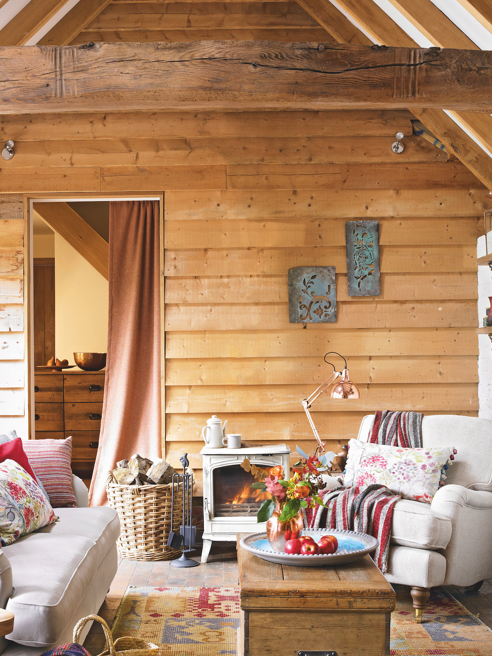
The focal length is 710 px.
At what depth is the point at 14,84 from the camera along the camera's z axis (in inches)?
112

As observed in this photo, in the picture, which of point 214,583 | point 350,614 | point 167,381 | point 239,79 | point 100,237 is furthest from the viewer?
point 100,237

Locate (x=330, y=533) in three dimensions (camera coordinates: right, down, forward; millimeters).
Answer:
(344, 833, 2876)

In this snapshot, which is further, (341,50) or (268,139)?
(268,139)

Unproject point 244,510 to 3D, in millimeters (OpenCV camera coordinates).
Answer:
(-10, 1122, 4356)

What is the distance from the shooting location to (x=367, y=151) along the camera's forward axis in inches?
199

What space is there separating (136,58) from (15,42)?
174cm

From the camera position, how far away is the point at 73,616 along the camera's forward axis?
2.53 meters

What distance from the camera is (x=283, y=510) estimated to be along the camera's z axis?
264 centimetres

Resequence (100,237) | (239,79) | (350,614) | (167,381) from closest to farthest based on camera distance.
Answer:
(350,614), (239,79), (167,381), (100,237)

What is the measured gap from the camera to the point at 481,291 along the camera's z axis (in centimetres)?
497

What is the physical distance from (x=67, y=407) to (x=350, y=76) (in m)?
4.87

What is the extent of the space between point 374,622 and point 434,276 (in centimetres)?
314

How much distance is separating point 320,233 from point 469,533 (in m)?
2.30

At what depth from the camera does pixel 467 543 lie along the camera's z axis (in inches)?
139

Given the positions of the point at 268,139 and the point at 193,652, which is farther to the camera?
the point at 268,139

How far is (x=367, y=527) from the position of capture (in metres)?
3.51

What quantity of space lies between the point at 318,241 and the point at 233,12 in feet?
5.47

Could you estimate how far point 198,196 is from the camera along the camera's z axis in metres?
5.00

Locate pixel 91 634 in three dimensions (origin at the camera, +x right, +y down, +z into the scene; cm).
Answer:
(-69, 137, 310)

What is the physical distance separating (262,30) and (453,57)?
7.84 ft

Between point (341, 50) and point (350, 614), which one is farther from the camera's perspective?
point (341, 50)

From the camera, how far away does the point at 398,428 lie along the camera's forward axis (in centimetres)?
421
